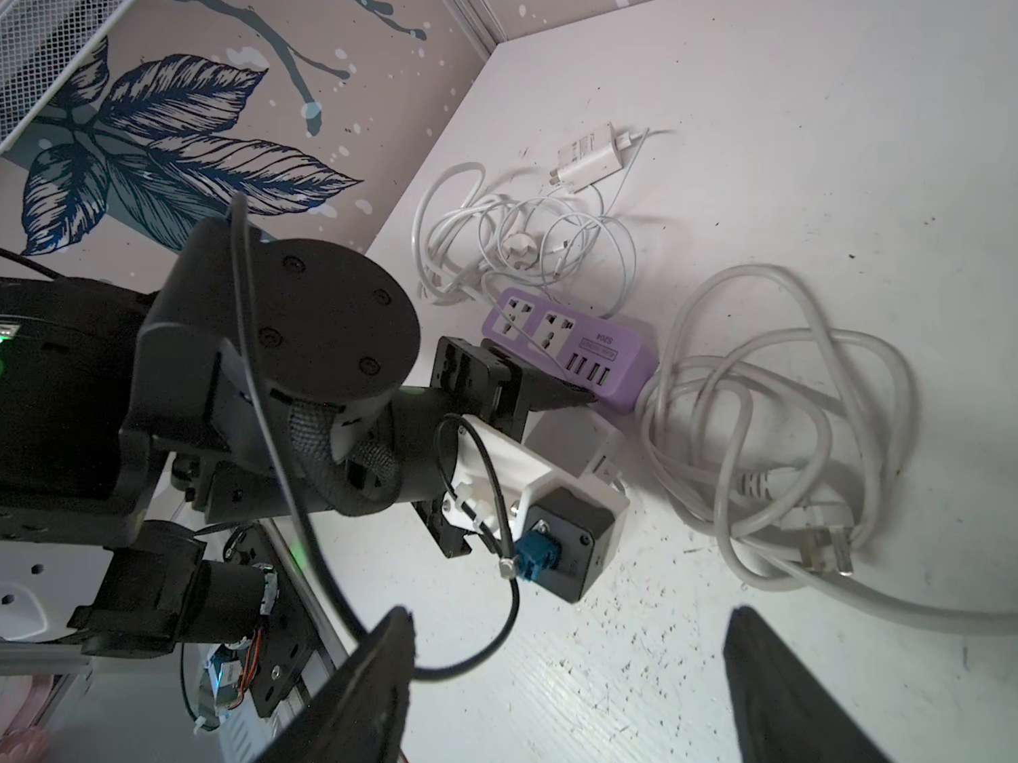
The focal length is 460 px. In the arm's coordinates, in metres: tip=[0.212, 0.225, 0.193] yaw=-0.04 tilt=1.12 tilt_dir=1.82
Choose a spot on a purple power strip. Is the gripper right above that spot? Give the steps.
Purple power strip: at (571, 348)
Spot straight below the gripper: (751, 658)
Error right in the image ≈ -0.083 m
Error up in the image ≈ 0.186 m
Image right, in the arm's axes = (cos(yaw), sin(yaw)) = (cos(-0.04), sin(-0.04)) = (0.999, -0.040)
Image up, in the arm's axes = (-sin(yaw), cos(yaw)) = (0.040, 0.999)
Move = error right * image right + error up * image up = -0.083 * (0.999, -0.040) + 0.186 * (0.040, 0.999) = (-0.075, 0.189) m
Target = tip + move = (0.212, 0.225) + (-0.075, 0.189) = (0.137, 0.414) m
Distance to move = sqrt((-0.075)^2 + 0.189^2) = 0.203 m
Lined up (within 0.02 m)? 0.203 >= 0.02, so no
